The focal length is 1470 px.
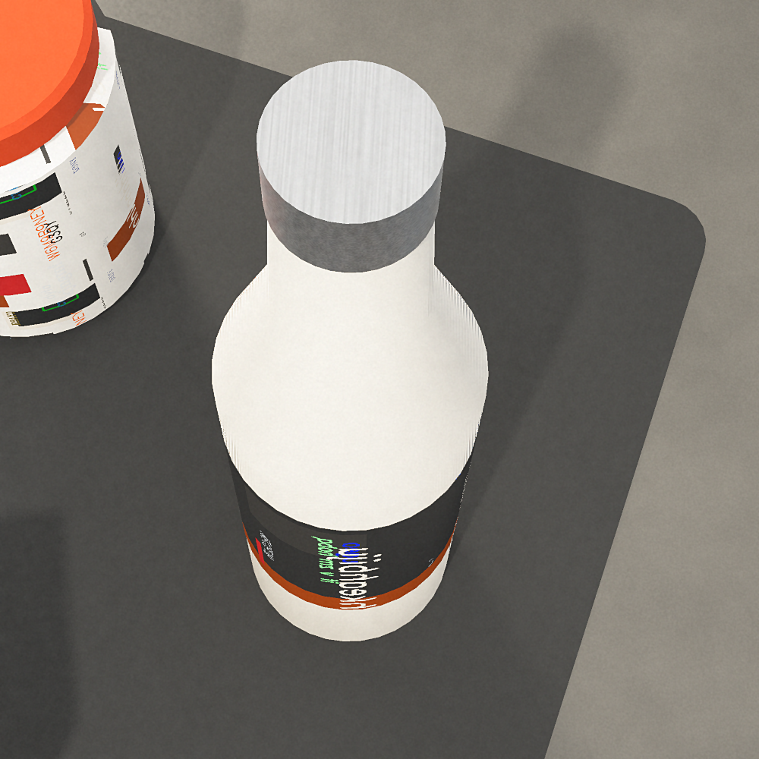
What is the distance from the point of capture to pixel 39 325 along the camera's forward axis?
1.499ft

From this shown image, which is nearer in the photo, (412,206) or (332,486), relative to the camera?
(412,206)

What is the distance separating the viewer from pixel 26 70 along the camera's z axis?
0.374 m

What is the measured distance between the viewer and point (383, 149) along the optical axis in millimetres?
232

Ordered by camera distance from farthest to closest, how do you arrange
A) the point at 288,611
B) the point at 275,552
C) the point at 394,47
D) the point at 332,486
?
1. the point at 394,47
2. the point at 288,611
3. the point at 275,552
4. the point at 332,486

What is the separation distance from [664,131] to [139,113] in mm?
180

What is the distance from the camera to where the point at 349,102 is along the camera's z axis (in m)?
0.236

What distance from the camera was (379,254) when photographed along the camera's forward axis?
0.782 feet

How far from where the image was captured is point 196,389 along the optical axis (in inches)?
18.29

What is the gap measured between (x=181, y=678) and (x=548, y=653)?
0.108 metres

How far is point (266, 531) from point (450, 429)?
71mm

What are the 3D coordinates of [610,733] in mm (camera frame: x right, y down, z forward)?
(67, 103, 427)

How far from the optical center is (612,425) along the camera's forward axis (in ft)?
1.519

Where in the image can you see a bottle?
(350,359)

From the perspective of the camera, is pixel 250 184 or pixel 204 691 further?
pixel 250 184

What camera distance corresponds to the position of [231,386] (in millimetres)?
305

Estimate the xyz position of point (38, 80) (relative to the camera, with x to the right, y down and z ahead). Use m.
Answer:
(-0.087, -0.076, 0.373)

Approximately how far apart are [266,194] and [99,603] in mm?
233
